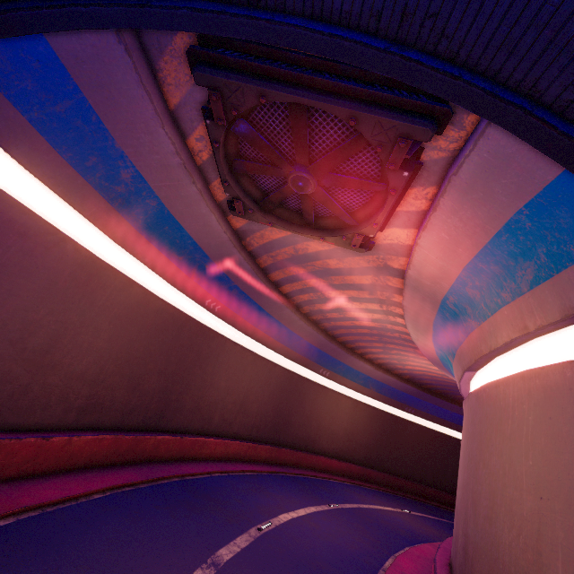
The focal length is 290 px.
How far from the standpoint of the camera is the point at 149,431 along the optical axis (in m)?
15.2

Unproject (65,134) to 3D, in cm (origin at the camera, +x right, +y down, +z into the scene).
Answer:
(-615, -424, 795)

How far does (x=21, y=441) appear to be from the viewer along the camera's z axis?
9234mm

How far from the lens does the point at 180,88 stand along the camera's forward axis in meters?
7.84

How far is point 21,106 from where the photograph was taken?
697 cm

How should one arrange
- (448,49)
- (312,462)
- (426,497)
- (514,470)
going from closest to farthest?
(448,49) < (514,470) < (312,462) < (426,497)

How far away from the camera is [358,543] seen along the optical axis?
14148mm

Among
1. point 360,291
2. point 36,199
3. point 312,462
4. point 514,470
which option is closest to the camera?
point 514,470

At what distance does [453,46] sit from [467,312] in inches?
314

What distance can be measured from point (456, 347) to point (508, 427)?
4869 millimetres

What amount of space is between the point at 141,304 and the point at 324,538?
13875 mm

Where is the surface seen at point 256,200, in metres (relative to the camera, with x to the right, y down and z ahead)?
(-1.11, -3.20, 10.62)

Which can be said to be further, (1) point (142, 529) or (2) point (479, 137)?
(1) point (142, 529)

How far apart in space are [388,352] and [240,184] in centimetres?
2209

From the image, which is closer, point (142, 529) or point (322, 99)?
point (322, 99)

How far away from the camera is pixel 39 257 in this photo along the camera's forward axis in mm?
9016

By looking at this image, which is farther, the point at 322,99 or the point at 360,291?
the point at 360,291

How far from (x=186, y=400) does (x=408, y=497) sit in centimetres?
2818

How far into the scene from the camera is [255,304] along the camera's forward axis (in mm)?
19766

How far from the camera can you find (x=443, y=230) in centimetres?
827

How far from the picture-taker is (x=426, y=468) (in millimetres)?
34844

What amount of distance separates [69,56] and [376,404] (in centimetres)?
3744

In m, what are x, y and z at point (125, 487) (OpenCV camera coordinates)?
(-6.54, 8.10, 11.59)
